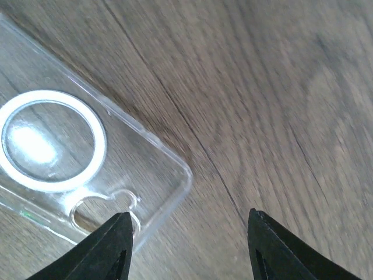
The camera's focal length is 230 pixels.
Looking through the camera, point column 332, row 251 is about 7.5 inches away.
Point column 153, row 124 appears at a camera distance of 5.3 inches.
Measured in 3D, the distance from point column 153, row 124 to point column 360, row 23 is 5.8 inches.
Taking depth into account, point column 332, row 251 and point column 141, row 196 are 6.7 inches apart.
The depth at point column 360, row 23 is 5.8 inches.
Point column 358, row 33 appears at a camera distance of 5.8 inches.
The picture puts point column 171, row 102 at a depth of 5.2 inches.
